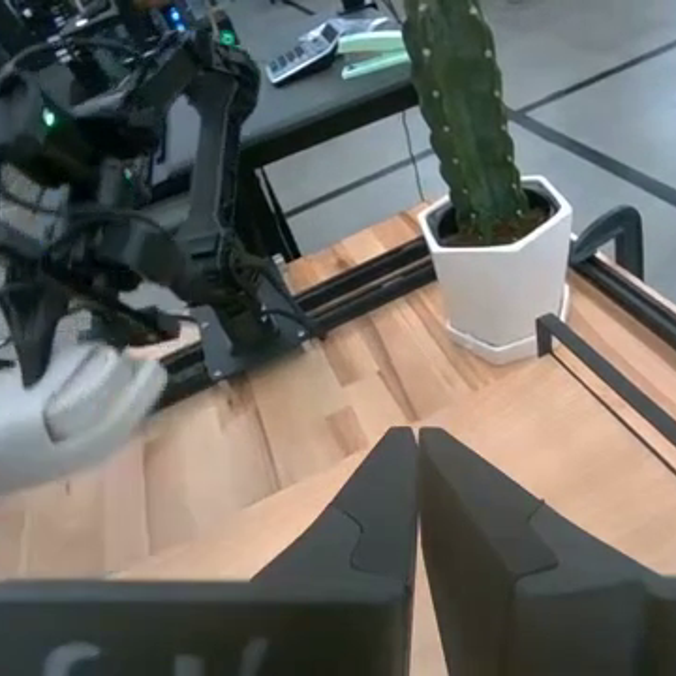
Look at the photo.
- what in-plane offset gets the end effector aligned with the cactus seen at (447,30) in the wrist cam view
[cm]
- I'd say 4.8 cm right and 11.3 cm up.
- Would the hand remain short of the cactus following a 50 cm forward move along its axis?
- no
